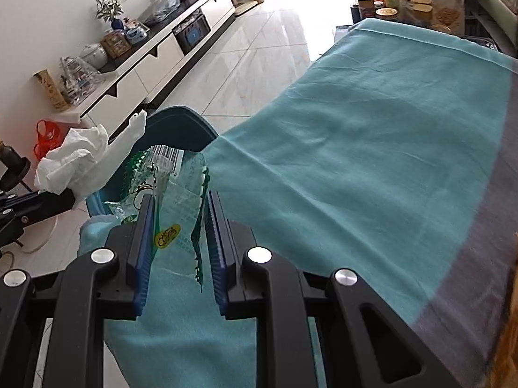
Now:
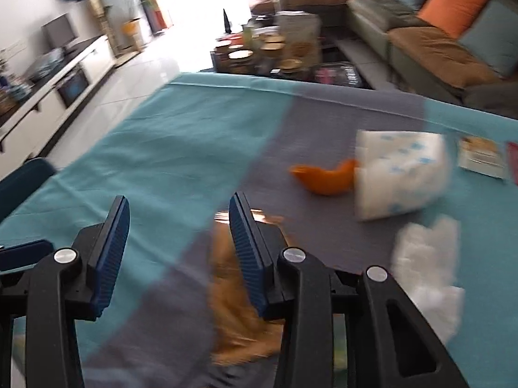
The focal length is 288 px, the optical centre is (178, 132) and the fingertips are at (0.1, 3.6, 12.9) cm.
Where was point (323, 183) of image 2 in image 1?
out of view
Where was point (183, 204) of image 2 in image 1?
[431, 203]
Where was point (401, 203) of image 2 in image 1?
out of view
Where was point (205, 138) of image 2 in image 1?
[436, 109]
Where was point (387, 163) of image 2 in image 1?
out of view
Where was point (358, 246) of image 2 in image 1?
out of view
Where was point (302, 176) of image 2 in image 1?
out of view
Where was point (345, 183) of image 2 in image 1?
out of view
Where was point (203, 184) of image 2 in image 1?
[452, 176]
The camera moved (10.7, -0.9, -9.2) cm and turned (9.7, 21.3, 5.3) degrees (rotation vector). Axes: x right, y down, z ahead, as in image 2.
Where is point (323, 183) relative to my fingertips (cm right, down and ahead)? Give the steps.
Same point in image 1: out of view, so can't triangulate
Depth by eye: about 21.4 cm
Right of the camera: about 11.9 cm
Down from the camera: about 4.2 cm
Offset = (right, down, depth) - fingertips = (11.9, 4.2, 21.4) - (0.1, 3.6, 12.9) = (11.8, 0.6, 8.5) cm
If I closed now, would that point be between the fingertips? no
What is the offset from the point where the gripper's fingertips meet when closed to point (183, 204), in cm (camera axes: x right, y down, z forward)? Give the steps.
Same point in image 1: (431, 203)
Lens distortion: too large to triangulate
Depth by eye: about 25.9 cm
Right of the camera: about 0.4 cm
Down from the camera: about 6.7 cm
Offset = (right, down, depth) - fingertips = (0.4, 6.7, 25.9) - (0.1, 3.6, 12.9) = (0.3, 3.1, 13.0) cm
If I closed now, would that point be between the fingertips? no
